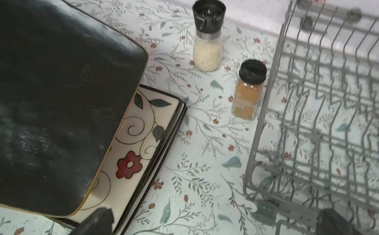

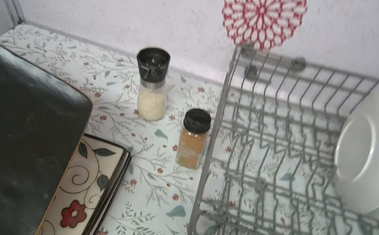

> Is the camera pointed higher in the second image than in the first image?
yes
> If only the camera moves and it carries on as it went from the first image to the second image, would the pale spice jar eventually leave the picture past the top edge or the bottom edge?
the bottom edge
